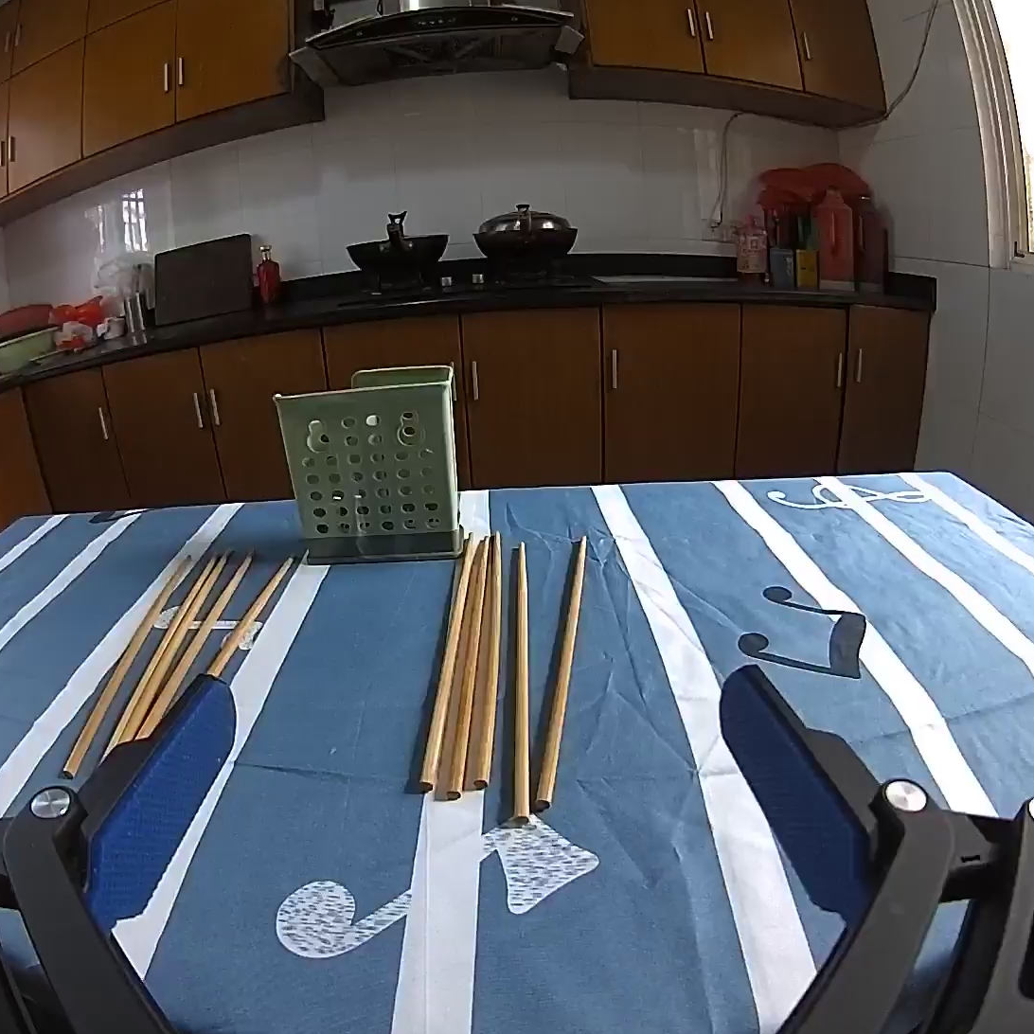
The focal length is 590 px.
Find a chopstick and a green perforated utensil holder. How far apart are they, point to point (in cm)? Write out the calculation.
Chopstick: at (577, 579), depth ≈ 41.7 cm
Green perforated utensil holder: at (366, 451), depth ≈ 43.0 cm
Difference in the image plane ≈ 18.0 cm
Depth difference = 43.0 − 41.7 = 1.3 cm
Distance = √(difference in the image plane² + depth difference²) = √(18.0² + 1.3²) = 18.0 cm
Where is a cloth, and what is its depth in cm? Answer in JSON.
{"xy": [335, 934], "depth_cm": 18.2}
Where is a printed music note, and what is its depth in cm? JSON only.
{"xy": [850, 626], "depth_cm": 33.5}
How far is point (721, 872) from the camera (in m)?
0.197
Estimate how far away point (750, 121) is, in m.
1.702
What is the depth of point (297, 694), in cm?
32.2
